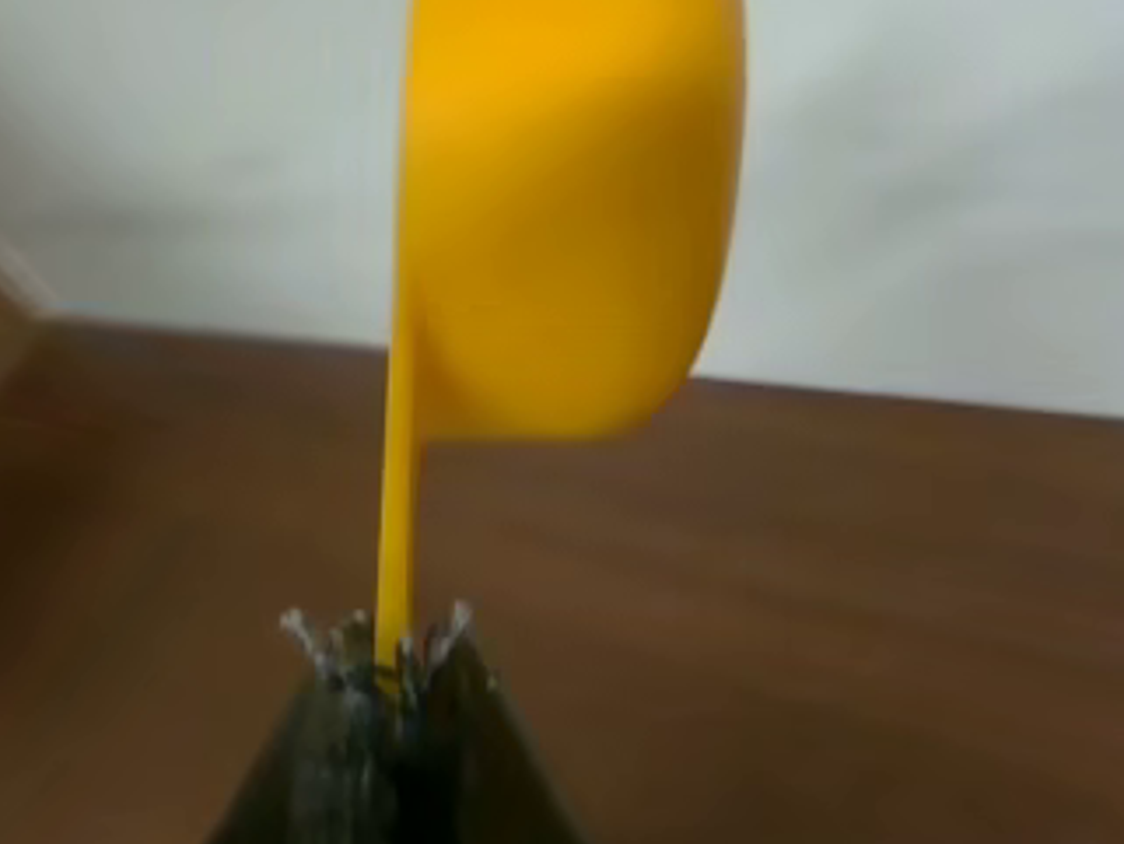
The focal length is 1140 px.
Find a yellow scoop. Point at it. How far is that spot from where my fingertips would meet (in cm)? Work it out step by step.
Where the fingertips would meet: at (415, 674), depth ≈ 9.5 cm
Yellow scoop: at (579, 26), depth ≈ 11.1 cm
Forward = object depth − fingertip depth = 11.1 − 9.5 = 1.6 cm
Right of the fingertips ≈ 1.6 cm
Down from the fingertips ≈ -5.7 cm
Total distance = √(forward² + right² + down²) = √(1.6² + 1.6² + (-5.7)²) = 6.1 cm
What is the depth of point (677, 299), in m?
0.12
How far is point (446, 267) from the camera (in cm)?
11.2
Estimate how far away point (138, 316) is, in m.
0.99
